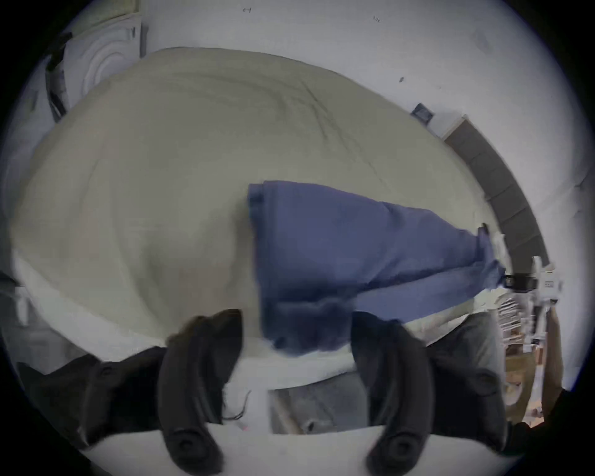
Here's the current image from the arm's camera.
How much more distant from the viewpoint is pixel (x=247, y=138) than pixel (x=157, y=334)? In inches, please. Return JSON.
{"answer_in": 4.2}
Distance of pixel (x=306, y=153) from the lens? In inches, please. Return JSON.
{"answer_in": 9.1}
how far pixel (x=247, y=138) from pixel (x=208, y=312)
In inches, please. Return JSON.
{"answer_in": 8.5}
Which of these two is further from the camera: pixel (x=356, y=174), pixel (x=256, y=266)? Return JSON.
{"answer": "pixel (x=356, y=174)"}
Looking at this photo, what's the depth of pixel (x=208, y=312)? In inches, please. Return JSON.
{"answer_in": 4.9}
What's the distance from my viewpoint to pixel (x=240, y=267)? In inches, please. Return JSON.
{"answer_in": 5.8}
